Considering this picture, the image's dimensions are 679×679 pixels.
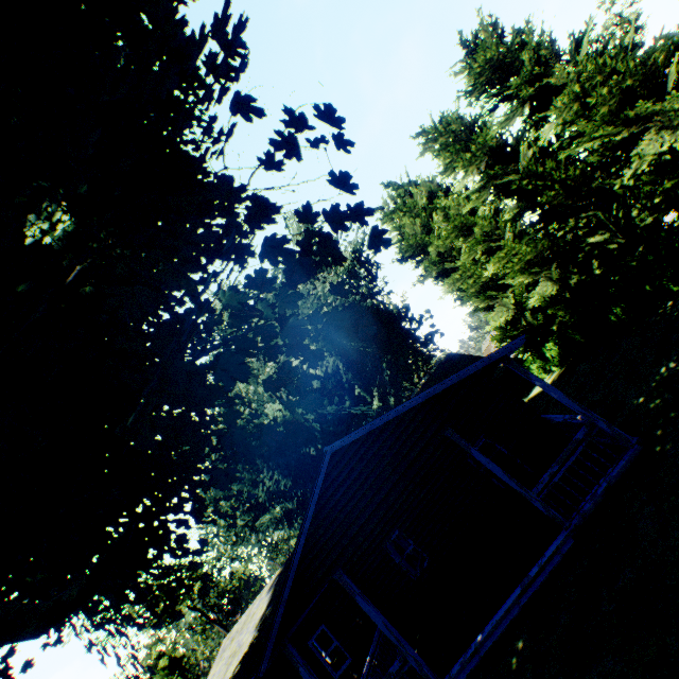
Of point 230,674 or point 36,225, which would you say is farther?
point 230,674

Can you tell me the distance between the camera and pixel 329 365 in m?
27.4

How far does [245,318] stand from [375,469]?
666cm

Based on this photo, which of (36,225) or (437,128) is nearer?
(36,225)

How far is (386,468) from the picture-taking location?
376 inches

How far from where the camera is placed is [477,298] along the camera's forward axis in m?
25.7

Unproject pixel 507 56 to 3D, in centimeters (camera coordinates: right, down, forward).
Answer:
(630, -1059, 1271)

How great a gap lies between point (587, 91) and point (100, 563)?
16.8m

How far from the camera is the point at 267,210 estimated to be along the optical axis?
4543 millimetres

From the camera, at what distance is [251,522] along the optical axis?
2738 cm

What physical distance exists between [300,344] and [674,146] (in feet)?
48.0

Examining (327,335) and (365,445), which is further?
(365,445)

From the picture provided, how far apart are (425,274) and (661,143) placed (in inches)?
645

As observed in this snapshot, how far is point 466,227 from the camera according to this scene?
22.0m

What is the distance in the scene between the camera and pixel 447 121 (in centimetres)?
1648

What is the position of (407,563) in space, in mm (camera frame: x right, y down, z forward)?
(3707, 12155, 18391)

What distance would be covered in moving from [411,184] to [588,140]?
96.0 ft

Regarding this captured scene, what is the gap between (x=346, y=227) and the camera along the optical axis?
5.00m

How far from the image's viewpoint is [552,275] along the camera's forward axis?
1962cm

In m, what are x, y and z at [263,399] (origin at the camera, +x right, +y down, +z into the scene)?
(-5.72, 4.52, 25.61)

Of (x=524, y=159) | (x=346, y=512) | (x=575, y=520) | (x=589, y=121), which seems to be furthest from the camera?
(x=524, y=159)

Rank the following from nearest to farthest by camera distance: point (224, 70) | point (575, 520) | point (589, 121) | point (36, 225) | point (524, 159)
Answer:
1. point (36, 225)
2. point (224, 70)
3. point (575, 520)
4. point (589, 121)
5. point (524, 159)

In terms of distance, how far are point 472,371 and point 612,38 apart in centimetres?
6960
